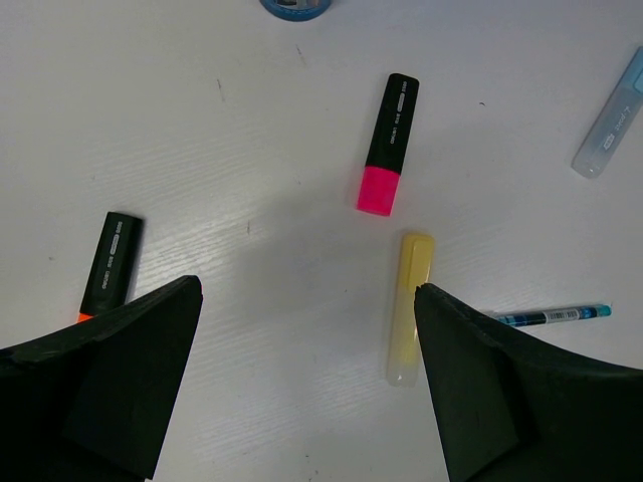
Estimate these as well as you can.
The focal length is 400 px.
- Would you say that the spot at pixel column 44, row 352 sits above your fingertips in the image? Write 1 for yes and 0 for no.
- 0
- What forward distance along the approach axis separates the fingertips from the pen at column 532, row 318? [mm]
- 74 millimetres
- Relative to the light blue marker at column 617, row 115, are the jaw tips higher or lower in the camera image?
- lower
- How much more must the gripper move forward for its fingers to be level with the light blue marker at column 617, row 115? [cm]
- 20 centimetres
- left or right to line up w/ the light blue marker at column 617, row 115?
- right
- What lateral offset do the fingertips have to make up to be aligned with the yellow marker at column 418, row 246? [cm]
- right: 8 centimetres
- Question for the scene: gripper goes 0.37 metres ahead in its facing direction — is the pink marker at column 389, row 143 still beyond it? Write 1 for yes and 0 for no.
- 0
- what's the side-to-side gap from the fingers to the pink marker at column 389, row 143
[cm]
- right: 5 centimetres
